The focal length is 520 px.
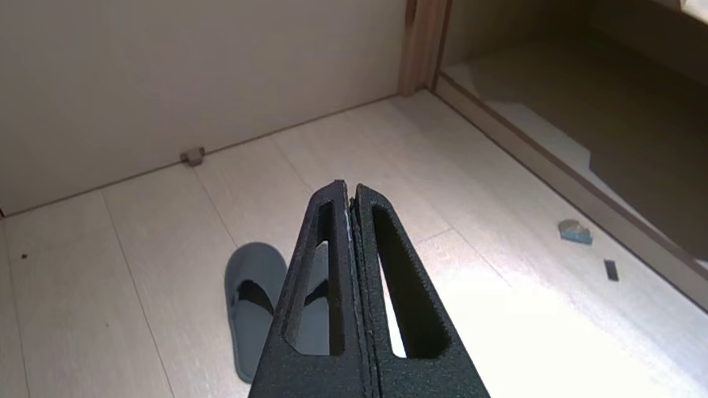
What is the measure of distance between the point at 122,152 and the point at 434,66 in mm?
763

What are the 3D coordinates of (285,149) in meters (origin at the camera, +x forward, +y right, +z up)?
(1.161, -0.155, 0.112)

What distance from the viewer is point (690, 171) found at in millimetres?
1056

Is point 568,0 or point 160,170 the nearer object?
point 160,170

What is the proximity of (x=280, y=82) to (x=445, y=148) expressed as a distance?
40.2 centimetres

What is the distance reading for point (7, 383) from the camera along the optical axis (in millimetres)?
727

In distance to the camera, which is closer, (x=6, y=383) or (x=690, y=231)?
(x=6, y=383)

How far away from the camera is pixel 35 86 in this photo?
852mm

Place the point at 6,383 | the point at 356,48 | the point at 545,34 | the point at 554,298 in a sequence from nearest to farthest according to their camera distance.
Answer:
the point at 6,383, the point at 554,298, the point at 356,48, the point at 545,34

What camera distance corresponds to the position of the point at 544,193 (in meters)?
1.112

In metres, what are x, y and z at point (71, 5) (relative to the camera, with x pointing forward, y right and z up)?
(0.810, -0.462, 0.319)

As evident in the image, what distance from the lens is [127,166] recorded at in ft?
3.433

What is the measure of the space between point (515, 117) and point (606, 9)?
1.607ft

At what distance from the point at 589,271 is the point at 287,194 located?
1.936ft

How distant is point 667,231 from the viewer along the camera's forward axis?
951 mm

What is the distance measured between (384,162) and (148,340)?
618mm

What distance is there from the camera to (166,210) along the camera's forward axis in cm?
100.5

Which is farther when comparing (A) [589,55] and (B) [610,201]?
(A) [589,55]

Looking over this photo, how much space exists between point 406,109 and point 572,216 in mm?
459

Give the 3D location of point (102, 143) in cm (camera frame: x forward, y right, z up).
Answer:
(98.6, -50.1, 11.3)

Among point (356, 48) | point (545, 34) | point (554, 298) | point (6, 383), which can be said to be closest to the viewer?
point (6, 383)

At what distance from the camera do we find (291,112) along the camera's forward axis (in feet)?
3.924

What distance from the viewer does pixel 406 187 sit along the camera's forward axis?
3.612 feet
